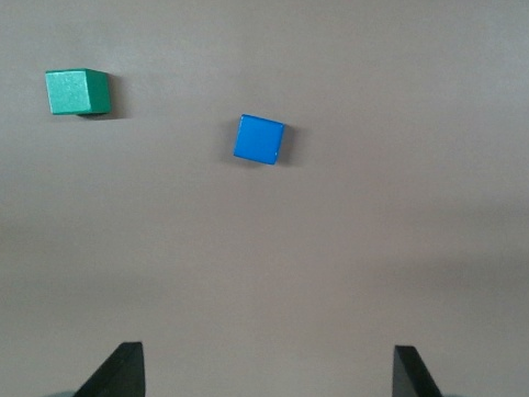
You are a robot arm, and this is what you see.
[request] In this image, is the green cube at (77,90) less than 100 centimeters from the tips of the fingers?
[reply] yes
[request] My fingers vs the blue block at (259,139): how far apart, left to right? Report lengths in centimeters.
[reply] 3.2 centimeters to the left or so.
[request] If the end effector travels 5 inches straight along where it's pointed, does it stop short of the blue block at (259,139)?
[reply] yes
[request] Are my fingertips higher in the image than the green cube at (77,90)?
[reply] No.
